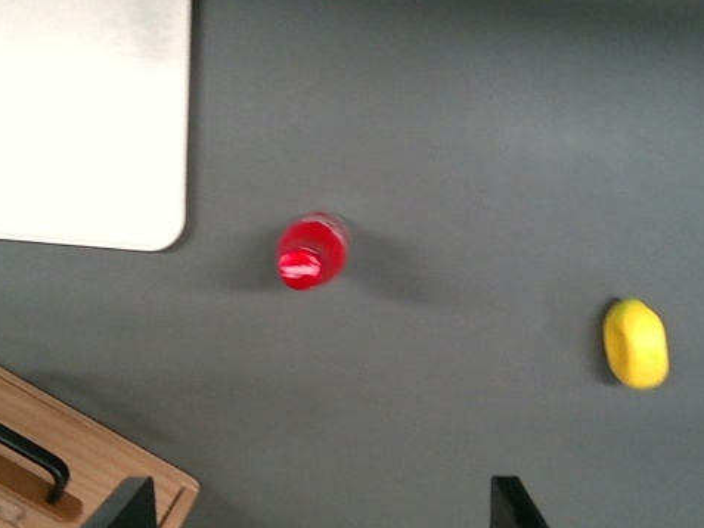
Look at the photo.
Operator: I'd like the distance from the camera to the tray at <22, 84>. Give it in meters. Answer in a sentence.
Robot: In this image, the depth of the tray at <22, 84> is roughly 0.522 meters.
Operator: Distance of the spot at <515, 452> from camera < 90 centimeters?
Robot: Yes.
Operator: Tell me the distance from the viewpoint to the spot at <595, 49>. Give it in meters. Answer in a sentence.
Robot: The spot at <595, 49> has a depth from the camera of 0.518 meters.
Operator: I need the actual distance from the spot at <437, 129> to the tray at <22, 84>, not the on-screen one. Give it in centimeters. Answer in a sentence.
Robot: A straight line from the spot at <437, 129> to the tray at <22, 84> would be 38.0 centimeters long.
